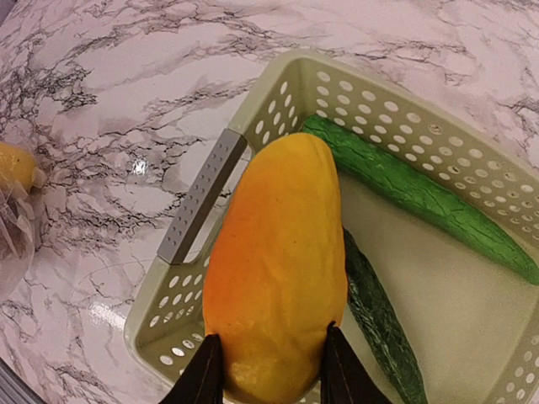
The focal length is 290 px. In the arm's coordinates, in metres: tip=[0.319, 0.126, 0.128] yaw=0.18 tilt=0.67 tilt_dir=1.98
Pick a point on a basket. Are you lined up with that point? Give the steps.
Basket: pixel (468, 313)
Spot straight below the gripper: (265, 346)
Offset right in the picture ≈ 0.146 m
Offset up in the picture ≈ -0.025 m (measured in the arm's xy plane; from this camera angle, the point appears above the landing spot)
Picture right, in the arm's axes = (cos(yaw), sin(yaw)) = (cos(0.18), sin(0.18)) = (0.984, 0.179)
Picture up, in the arm's axes = (-sin(yaw), cos(yaw)) = (-0.179, 0.984)
Move = offset right · picture right + offset up · picture up = 0.146 · (0.984, 0.179) + (-0.025) · (-0.179, 0.984) = (0.148, 0.002) m
New position = tip + move = (0.319, 0.126) + (0.148, 0.002) = (0.467, 0.128) m
Distance to move = √(0.148² + 0.002²) = 0.148 m
Lined up (within 0.02 m)? 0.148 ≥ 0.02, so no
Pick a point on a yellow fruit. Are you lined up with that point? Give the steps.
Yellow fruit: pixel (275, 284)
Spot straight below the gripper: (265, 346)
Offset right in the picture ≈ 0.004 m
Offset up in the picture ≈ 0.024 m
Picture right, in the arm's axes = (cos(yaw), sin(yaw)) = (cos(0.18), sin(0.18)) = (0.984, 0.179)
Picture up, in the arm's axes = (-sin(yaw), cos(yaw)) = (-0.179, 0.984)
Move = offset right · picture right + offset up · picture up = 0.004 · (0.984, 0.179) + 0.024 · (-0.179, 0.984) = (0.000, 0.024) m
New position = tip + move = (0.319, 0.126) + (0.000, 0.024) = (0.319, 0.150) m
Distance to move = √(0.000² + 0.024²) = 0.024 m
Lined up (within 0.02 m)? 0.024 ≥ 0.02, so no
